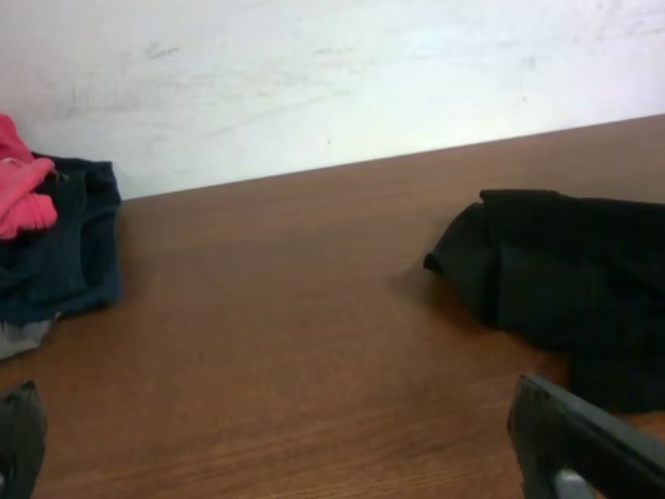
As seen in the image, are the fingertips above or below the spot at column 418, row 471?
The fingertips appear above the spot at column 418, row 471 in the image.
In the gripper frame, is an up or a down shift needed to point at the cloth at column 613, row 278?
You'd move down.
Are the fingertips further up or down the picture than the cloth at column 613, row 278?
In the picture, the fingertips appear further down.
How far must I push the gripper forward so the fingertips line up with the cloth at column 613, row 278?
The cloth at column 613, row 278: 23.0cm.
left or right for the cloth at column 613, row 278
Right, no doubt.
